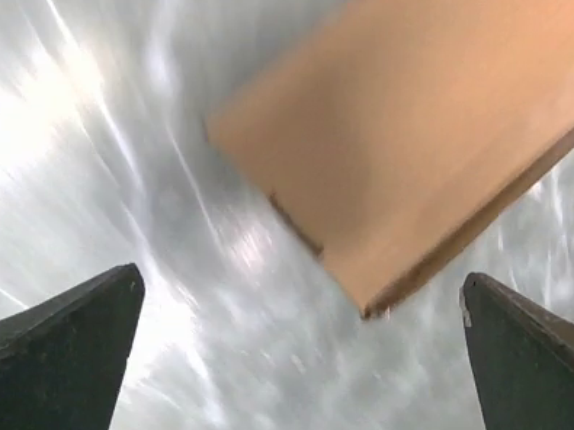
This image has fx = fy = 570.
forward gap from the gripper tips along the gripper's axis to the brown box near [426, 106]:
3.3 inches.
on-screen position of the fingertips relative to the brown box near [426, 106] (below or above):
Below.
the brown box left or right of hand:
Right.
